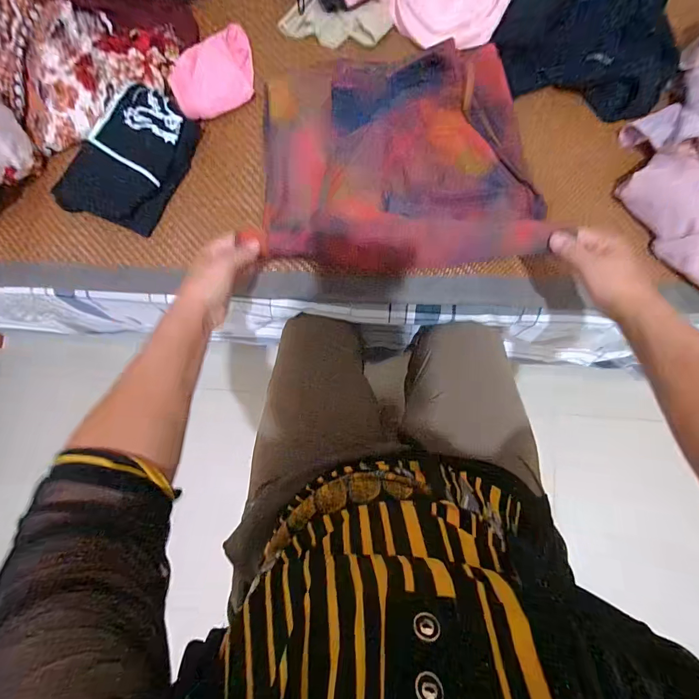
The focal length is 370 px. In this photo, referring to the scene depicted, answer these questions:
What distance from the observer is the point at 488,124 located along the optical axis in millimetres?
546

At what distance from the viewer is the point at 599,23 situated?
52.6cm

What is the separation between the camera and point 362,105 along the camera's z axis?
1.853 feet

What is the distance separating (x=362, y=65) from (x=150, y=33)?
360mm

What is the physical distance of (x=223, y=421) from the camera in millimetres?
1037

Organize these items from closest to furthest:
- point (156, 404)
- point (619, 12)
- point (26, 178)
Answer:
1. point (156, 404)
2. point (619, 12)
3. point (26, 178)

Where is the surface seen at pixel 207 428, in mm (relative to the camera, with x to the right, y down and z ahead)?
(-383, 212, 1002)

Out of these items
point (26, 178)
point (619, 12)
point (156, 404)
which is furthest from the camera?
point (26, 178)

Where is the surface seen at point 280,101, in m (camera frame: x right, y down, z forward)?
(-0.110, -0.393, 0.588)

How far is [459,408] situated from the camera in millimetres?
516

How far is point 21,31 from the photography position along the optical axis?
57.3cm

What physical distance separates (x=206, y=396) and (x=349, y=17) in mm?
865

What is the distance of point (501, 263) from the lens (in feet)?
1.79

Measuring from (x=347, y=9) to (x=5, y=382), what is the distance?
133.3cm

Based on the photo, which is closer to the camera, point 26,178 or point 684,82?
point 684,82

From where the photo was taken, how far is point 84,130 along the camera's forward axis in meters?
0.58

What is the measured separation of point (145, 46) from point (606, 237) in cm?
74.1

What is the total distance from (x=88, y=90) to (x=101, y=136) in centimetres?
6.5

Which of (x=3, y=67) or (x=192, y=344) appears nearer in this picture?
(x=192, y=344)

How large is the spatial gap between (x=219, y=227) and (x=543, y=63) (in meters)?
0.55

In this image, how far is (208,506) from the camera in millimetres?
986

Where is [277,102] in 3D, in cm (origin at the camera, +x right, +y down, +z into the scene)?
(-11.5, -39.1, 58.8)
